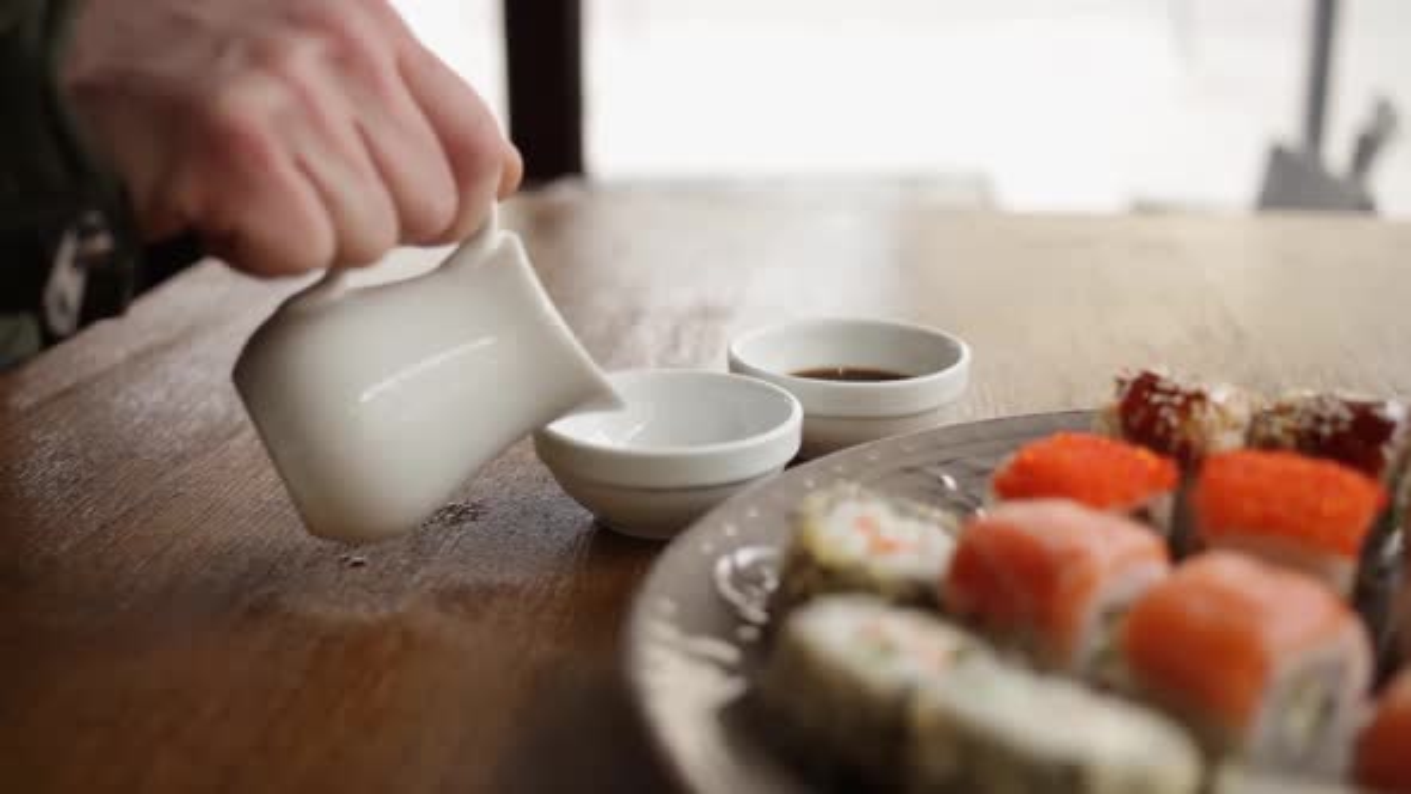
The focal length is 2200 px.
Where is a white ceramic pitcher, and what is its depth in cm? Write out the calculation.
Pixel: (407, 383)
Endpoints: (269, 450), (556, 316)
Apparent span = √((556 − 269)² + (450 − 316)²) = 317 px
Real span ≈ 7.7 cm
Depth = focal length × real span / apparent span = 2200 × 7.7 / 317 = 53.4 cm
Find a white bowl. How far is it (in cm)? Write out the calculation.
Pixel: (670, 448)
Endpoints: (553, 474), (802, 417)
Apparent span = √((802 − 553)² + (474 − 417)²) = 255 px
Real span ≈ 6.5 cm
Depth = focal length × real span / apparent span = 2200 × 6.5 / 255 = 56.1 cm
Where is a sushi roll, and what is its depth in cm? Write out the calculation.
Pixel: (1251, 661)
Endpoints: (1137, 601), (1357, 718)
Apparent span = √((1357 − 1137)² + (718 − 601)²) = 249 px
Real span ≈ 5.0 cm
Depth = focal length × real span / apparent span = 2200 × 5.0 / 249 = 44.2 cm
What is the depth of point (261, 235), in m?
0.501
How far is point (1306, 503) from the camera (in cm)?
49.8
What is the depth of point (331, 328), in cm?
53.0
